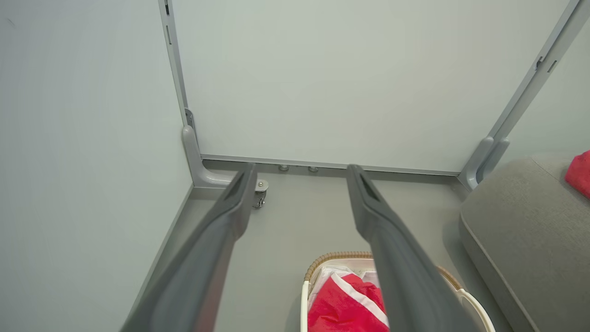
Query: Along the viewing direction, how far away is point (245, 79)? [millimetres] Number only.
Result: 592
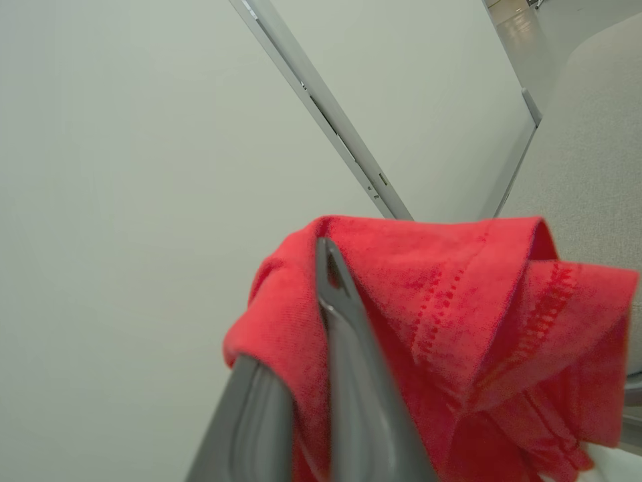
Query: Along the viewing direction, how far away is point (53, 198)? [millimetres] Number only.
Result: 380
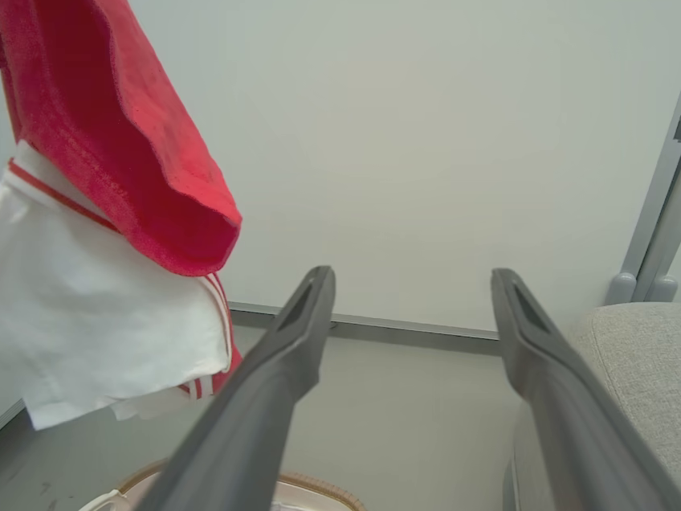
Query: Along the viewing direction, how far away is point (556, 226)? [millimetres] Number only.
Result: 607
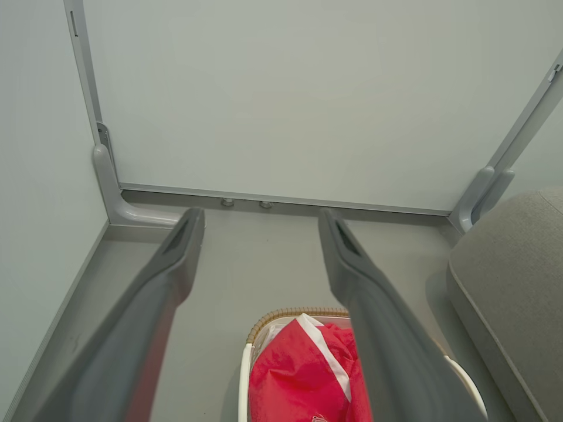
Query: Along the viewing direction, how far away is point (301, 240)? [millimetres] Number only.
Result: 772
